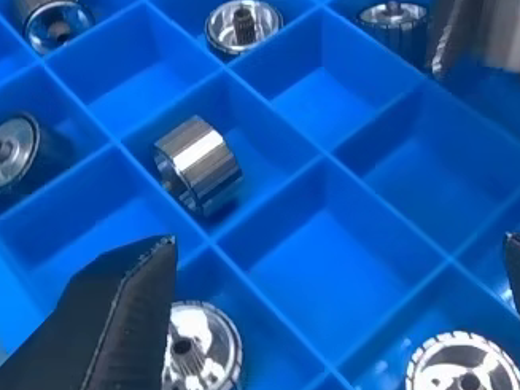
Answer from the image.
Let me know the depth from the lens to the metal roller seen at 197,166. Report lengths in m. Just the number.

0.222

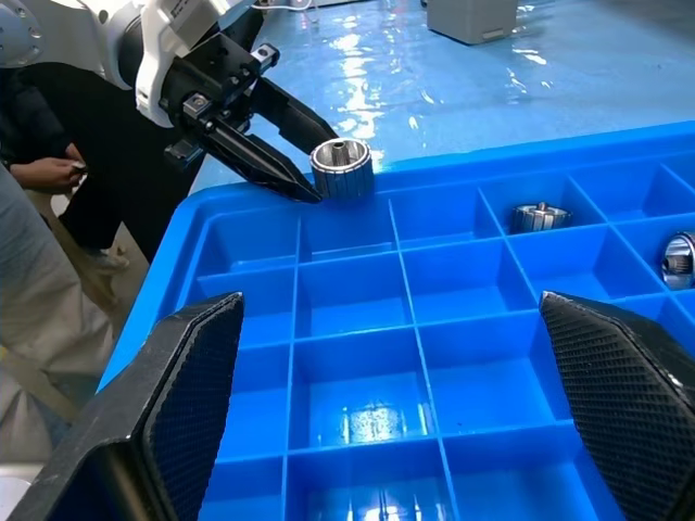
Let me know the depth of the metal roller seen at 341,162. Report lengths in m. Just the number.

0.232

